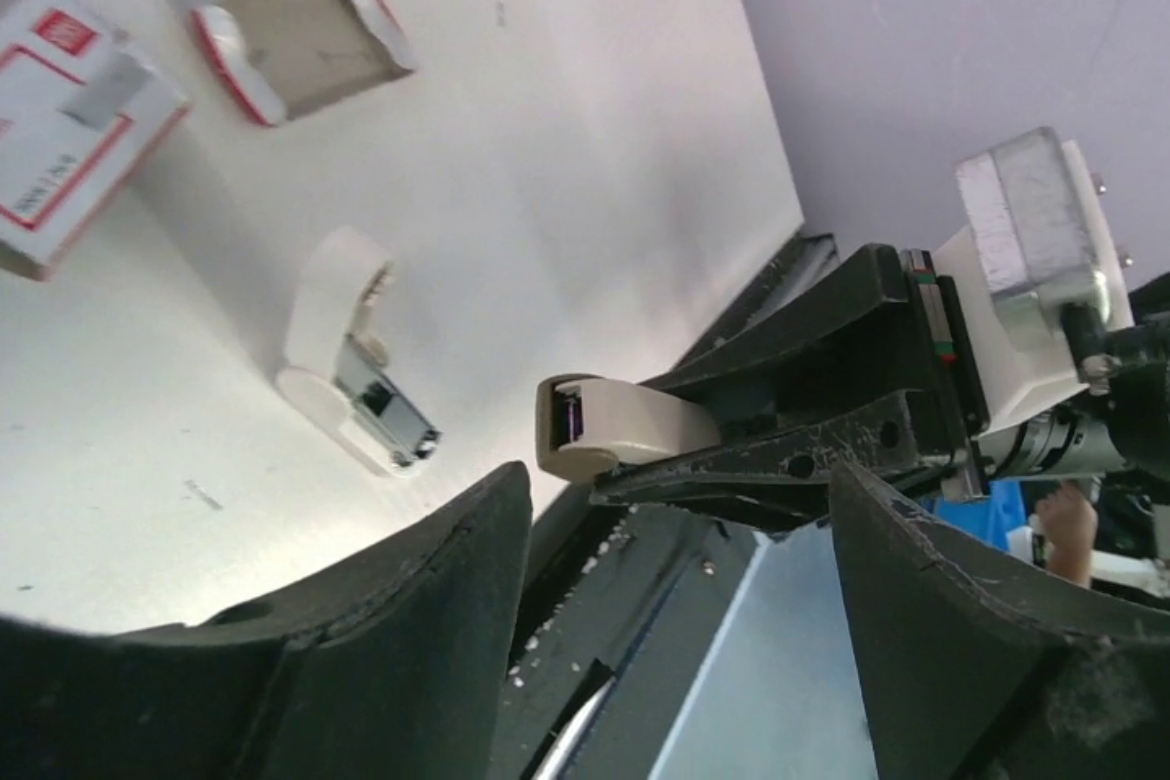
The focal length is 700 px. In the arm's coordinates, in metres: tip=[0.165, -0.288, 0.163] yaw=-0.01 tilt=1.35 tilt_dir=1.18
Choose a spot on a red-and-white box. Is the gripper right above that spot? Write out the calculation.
Red-and-white box: at (88, 104)
Where the gripper would land: (269, 511)
Gap right in the picture ≈ -0.073 m
Gap up in the picture ≈ 0.098 m
Picture right, in the arm's axes = (cos(yaw), sin(yaw)) = (cos(-0.01), sin(-0.01)) = (1.000, -0.010)
Picture up, in the arm's axes = (-sin(yaw), cos(yaw)) = (0.010, 1.000)
Move = gap right * picture right + gap up * picture up = -0.073 * (1.000, -0.010) + 0.098 * (0.010, 1.000) = (-0.072, 0.099) m
Goal = tip + move = (0.165, -0.288) + (-0.072, 0.099) = (0.093, -0.189) m
Length of the move = sqrt((-0.072)^2 + 0.099^2) = 0.122 m
Lined up (within 0.02 m)? 0.122 >= 0.02, so no
